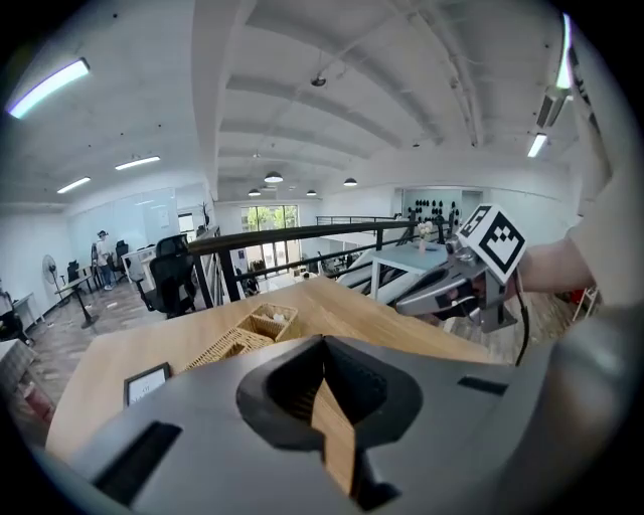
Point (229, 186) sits 6.0 m from the camera.
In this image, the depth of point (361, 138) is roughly 4.4 m.
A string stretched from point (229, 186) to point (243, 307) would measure 7.6 m.
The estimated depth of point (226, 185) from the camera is 5.9 m.
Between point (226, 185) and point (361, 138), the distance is 6.0 m.
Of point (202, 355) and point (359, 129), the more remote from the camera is point (359, 129).
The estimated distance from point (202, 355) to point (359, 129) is 5.7 m.
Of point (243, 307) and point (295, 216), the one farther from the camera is point (295, 216).
